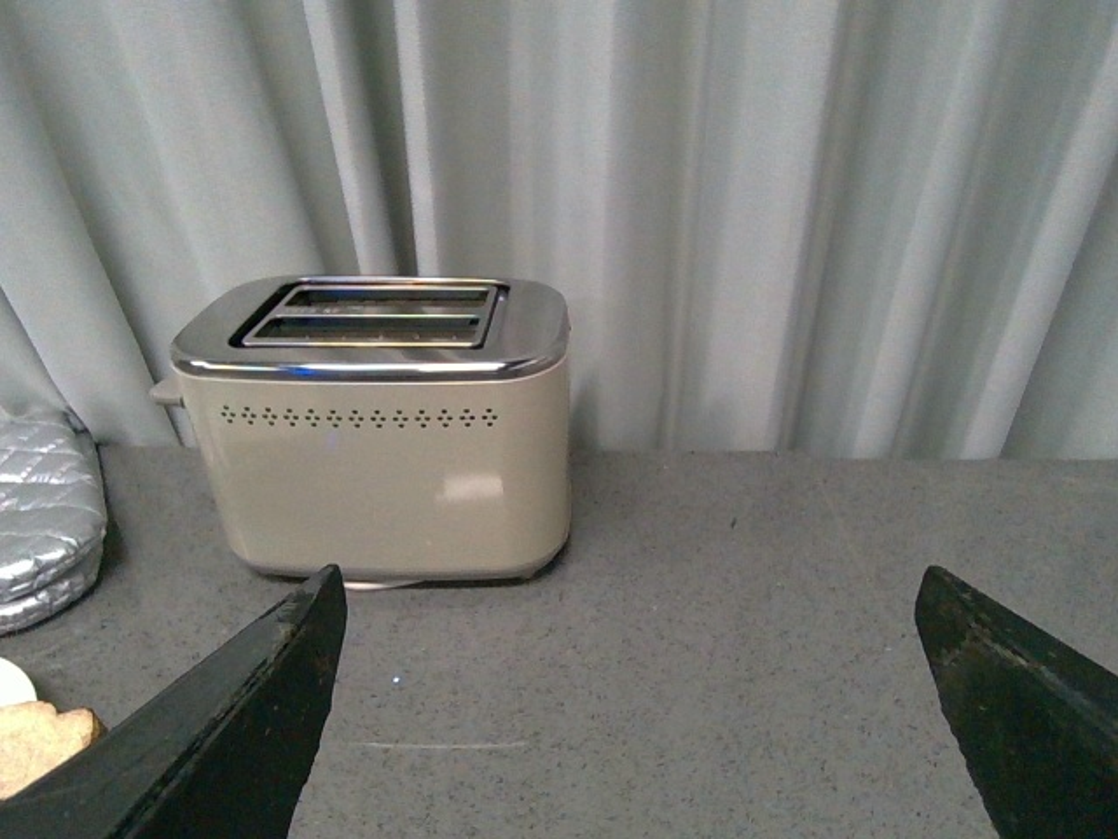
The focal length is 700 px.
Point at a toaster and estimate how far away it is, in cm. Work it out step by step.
Location: (376, 429)
Opposite edges: (194, 430), (568, 430)
Size in the image = 568 − 194 = 374 px
Physical size ≈ 23.6 cm
Distance = focal length × physical size ÷ size in the image = 700 × 23.6 ÷ 374 = 44.2 cm
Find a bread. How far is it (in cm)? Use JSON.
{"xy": [34, 741], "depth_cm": 37.1}
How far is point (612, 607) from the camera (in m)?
0.485
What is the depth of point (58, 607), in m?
0.476
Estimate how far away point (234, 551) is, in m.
0.494
